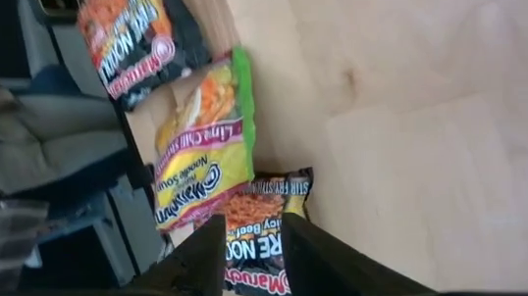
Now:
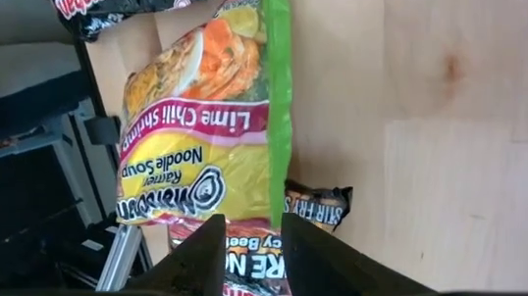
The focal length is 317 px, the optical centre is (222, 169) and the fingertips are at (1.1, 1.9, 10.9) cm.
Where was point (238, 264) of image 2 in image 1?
[249, 249]
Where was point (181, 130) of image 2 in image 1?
[192, 148]
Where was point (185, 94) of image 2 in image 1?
[193, 125]
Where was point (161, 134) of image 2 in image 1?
[180, 155]
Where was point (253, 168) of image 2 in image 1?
[236, 155]
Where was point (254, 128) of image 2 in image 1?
[235, 134]
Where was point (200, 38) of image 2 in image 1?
[199, 91]
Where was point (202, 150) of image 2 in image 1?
[207, 156]
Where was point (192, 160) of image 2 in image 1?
[201, 164]
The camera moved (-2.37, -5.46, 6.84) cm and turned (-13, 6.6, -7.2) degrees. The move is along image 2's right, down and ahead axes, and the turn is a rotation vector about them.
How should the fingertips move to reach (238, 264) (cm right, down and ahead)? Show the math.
Match in image 1: (249, 249)
Lens distortion: small
Without the rotation = (249, 249) rotated by (13, -6.6, 7.2) degrees = (207, 176)
Disparity in y = 176 - 264 = -88 px
Pixels from centre = 176 - 169 = 7 px
Depth = (focal length × move down - pixels from centre × move ahead) / disparity = (317 × (-5.46) - 7 × 6.84) / (-88) = (-1730.82 - 47.88) / (-88) = -1778.7 / (-88) = 20.2 cm
Right of the camera = (x - centre x) × depth / focal length = (238 - 222) × 20.2 / 317 = 1.0 cm
Down from the camera = (y - centre y) × depth / focal length = (264 - 169) × 20.2 / 317 = 6.1 cm
From the fingertips = (right, down, depth) - fingertips = (1.0, 6.1, 20.2) - (1.1, 1.9, 10.9) = (-0.1, 4.2, 9.3) cm
Between the fingers? no
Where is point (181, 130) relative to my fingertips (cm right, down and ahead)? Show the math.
Match in image 1: (192, 148)
Lens distortion: small
Without the rotation = (192, 148) rotated by (13, -6.6, 7.2) degrees = (160, 66)
Disparity in y = 66 - 130 = -64 px
Pixels from centre = 66 - 169 = -103 px
Depth = (focal length × move down - pixels from centre × move ahead) / disparity = (317 × (-5.46) - (-103) × 6.84) / (-64) = (-1730.82 - (-704.52)) / (-64) = -1026.3 / (-64) = 16.0 cm
Right of the camera = (x - centre x) × depth / focal length = (181 - 222) × 16.0 / 317 = -2.1 cm
Down from the camera = (y - centre y) × depth / focal length = (130 - 169) × 16.0 / 317 = -2.0 cm
From the fingertips = (right, down, depth) - fingertips = (-2.1, -2.0, 16.0) - (1.1, 1.9, 10.9) = (-3.2, -3.9, 5.1) cm
Between the fingers? no
